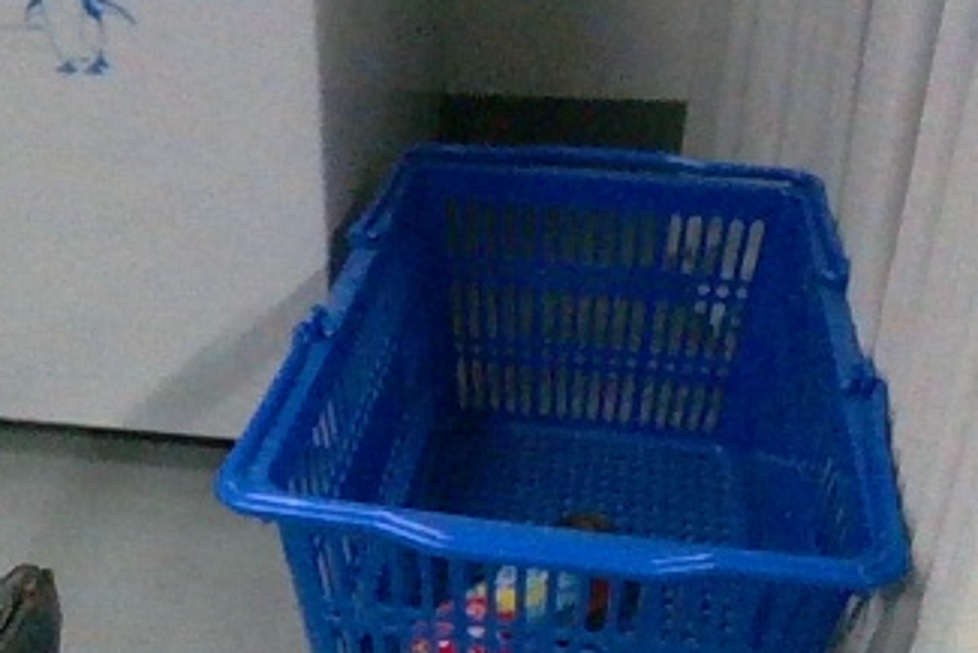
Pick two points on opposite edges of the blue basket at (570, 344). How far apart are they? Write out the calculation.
True size ≈ 33.0 cm
Edge pixels: (244, 433), (898, 513)
Size in pixels = √((898 - 244)² + (513 - 433)²) = 659 px
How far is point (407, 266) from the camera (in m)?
0.85
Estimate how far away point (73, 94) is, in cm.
74.4
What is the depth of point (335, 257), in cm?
83.9
